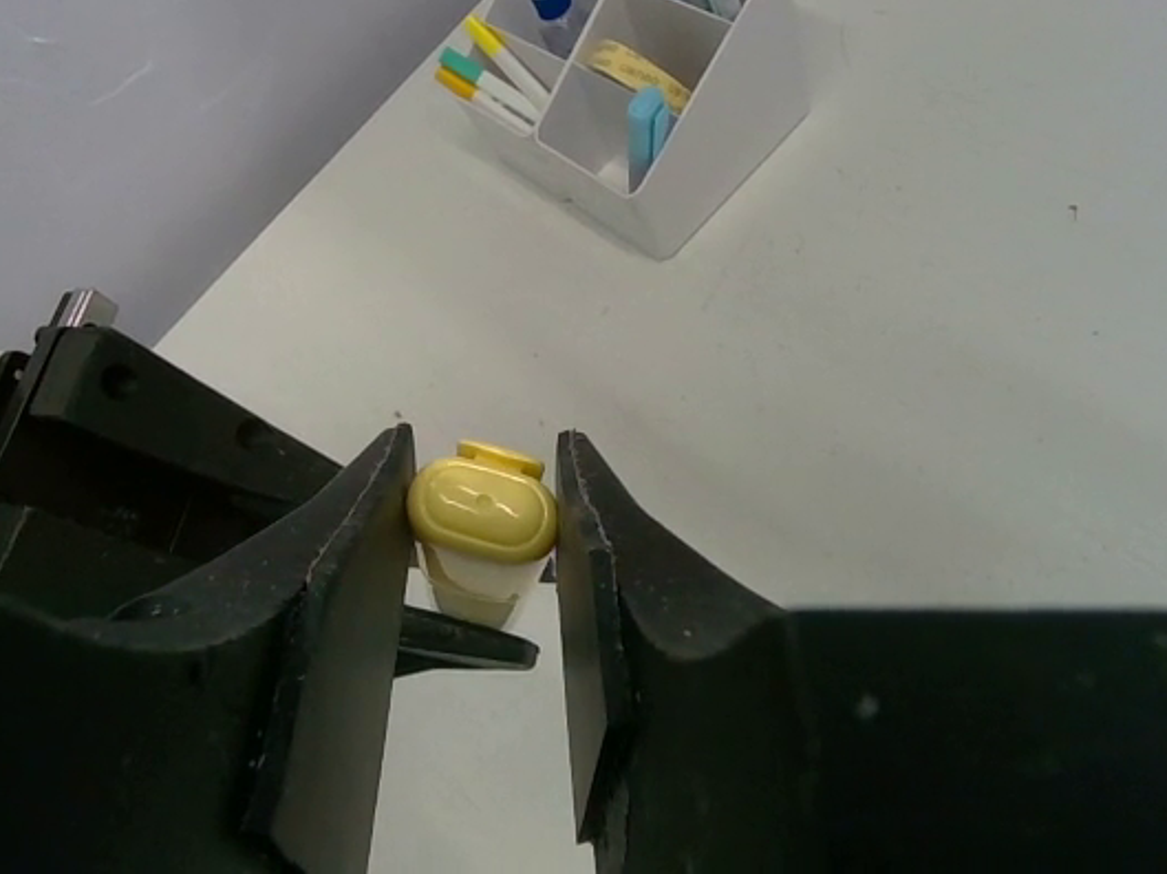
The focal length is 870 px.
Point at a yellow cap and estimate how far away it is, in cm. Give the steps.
Location: (482, 504)
Endpoints: (473, 553), (499, 448)
Span in pixels = √((499 - 473)² + (553 - 448)²) = 108 px
Real span ≈ 1.7 cm
Depth = focal length × real span / span in pixels = 870 × 1.7 / 108 = 13.7 cm
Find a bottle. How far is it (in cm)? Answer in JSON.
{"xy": [563, 18], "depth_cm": 55.1}
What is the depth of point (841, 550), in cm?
41.9
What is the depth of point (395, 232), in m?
0.659
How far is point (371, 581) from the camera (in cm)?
10.4
